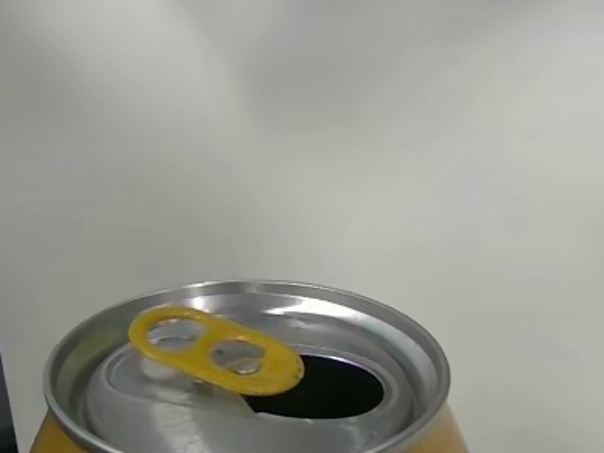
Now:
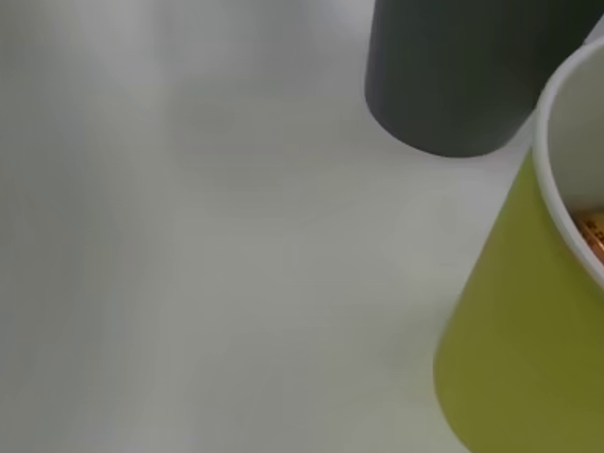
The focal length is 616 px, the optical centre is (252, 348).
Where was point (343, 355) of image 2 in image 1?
[590, 270]
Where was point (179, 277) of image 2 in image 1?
[343, 262]
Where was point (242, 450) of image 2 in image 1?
[518, 436]
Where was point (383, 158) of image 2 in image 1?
[517, 24]
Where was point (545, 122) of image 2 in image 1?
out of view
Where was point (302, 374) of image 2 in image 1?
[549, 313]
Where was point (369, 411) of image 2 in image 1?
out of view
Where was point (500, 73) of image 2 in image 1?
out of view
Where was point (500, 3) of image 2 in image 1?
out of view
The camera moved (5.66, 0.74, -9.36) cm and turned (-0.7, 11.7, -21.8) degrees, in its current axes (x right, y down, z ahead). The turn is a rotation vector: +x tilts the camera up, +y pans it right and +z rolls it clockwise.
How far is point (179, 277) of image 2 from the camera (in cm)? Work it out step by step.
Match in image 1: (343, 262)
Lens distortion: small
With the camera's turn undone = (343, 262) rotated by (0.7, -11.7, 21.8) degrees = (246, 272)
Parallax in x = 246 - 179 = 67 px
Pixels from centre = 246 - 252 = -6 px
Depth = (focal length · move right - pixels from centre · move ahead) / parallax = (616 · 5.66 - (-6) · (-9.36)) / 67 = (3486.56 - 56.16) / 67 = 3430.4 / 67 = 51.2 cm
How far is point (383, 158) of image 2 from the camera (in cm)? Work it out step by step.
Match in image 1: (517, 24)
Lens distortion: too large to triangulate
Depth ≈ 58.3 cm
